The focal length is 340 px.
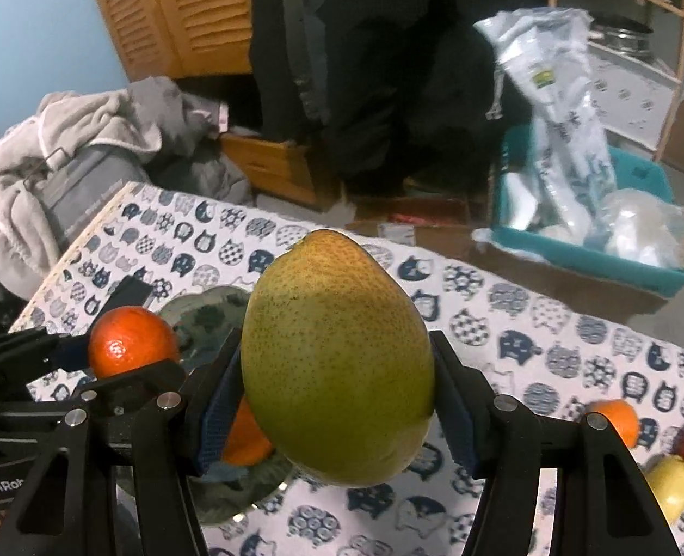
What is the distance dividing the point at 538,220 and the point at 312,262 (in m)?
0.480

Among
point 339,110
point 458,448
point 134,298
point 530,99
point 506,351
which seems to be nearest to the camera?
point 458,448

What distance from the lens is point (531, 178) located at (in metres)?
0.438

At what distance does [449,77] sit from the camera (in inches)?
17.60

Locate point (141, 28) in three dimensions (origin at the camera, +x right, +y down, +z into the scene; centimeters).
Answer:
(-59.0, -71.5, 64.4)

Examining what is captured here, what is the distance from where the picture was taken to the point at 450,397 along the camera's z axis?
0.082m

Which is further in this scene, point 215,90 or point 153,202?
point 215,90

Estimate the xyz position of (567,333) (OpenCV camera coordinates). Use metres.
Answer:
(0.225, 0.060, 0.279)

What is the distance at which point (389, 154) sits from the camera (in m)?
0.558

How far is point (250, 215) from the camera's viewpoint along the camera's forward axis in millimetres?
431

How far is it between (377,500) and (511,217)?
1.362 ft

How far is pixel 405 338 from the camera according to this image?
83mm

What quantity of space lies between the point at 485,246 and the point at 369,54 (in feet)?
1.038

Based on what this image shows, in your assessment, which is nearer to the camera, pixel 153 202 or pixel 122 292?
pixel 122 292

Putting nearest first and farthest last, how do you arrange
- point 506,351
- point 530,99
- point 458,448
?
point 458,448 → point 506,351 → point 530,99

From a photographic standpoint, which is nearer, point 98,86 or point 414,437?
point 414,437

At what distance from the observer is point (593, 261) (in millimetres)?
360

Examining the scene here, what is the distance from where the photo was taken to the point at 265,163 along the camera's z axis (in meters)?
0.874

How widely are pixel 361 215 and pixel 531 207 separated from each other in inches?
17.64

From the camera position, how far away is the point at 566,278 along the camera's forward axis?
40.3 centimetres

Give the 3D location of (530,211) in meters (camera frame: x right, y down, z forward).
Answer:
(0.286, -0.096, 0.446)

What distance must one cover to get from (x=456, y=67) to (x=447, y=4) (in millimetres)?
106

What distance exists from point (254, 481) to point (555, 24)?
0.661 meters
